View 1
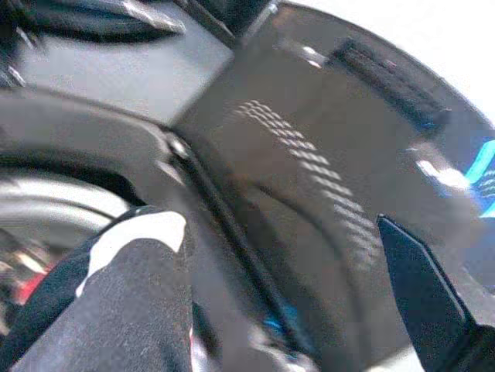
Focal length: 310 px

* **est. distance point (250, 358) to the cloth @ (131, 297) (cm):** 32.2
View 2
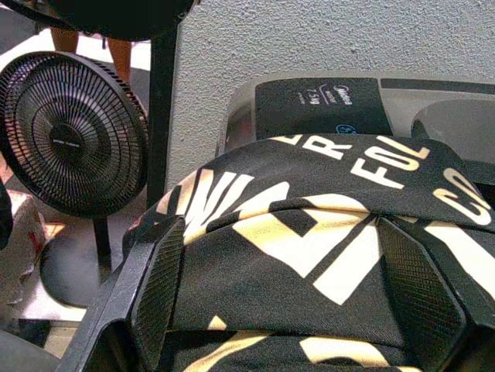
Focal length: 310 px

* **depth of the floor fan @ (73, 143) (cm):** 67.2
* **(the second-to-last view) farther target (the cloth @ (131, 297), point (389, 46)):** point (389, 46)
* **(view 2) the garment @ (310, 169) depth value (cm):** 12.8
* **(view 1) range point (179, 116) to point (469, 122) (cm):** 39.4
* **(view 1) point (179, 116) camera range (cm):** 52.0
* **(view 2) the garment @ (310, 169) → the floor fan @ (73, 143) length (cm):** 67.8
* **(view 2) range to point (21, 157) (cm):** 74.0
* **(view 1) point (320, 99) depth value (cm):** 39.3
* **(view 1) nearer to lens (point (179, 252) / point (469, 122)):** point (179, 252)
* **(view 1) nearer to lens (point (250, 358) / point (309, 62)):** point (250, 358)
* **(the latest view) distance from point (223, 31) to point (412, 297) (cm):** 37.5
